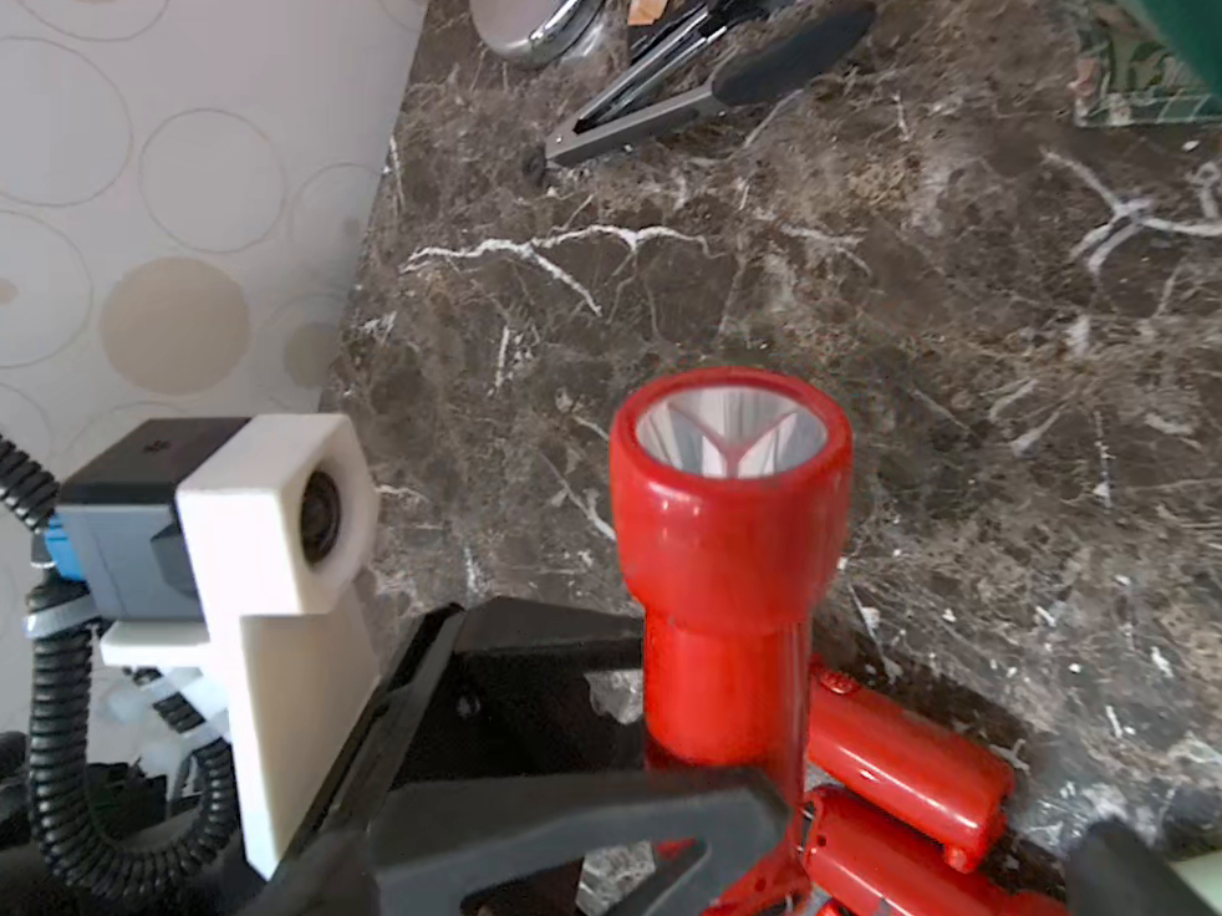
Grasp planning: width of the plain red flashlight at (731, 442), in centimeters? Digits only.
3.7

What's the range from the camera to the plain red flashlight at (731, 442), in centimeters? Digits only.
16.3

